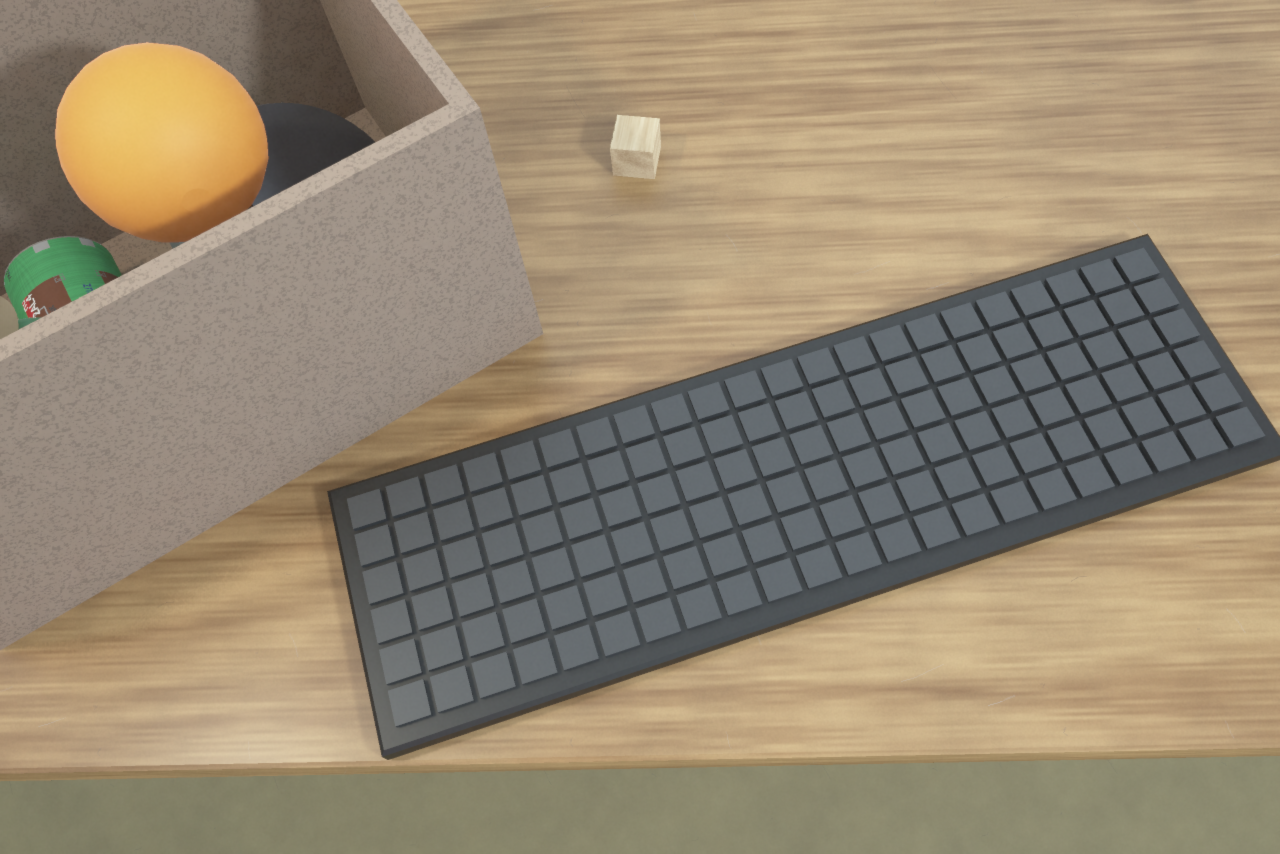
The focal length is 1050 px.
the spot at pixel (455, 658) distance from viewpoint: 0.46 m.
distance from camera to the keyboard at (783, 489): 0.49 m.
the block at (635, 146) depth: 0.57 m.
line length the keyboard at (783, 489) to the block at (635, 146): 0.21 m.
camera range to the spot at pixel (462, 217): 0.44 m.
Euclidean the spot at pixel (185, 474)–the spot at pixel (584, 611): 0.19 m.
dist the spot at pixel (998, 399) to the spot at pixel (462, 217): 0.26 m.
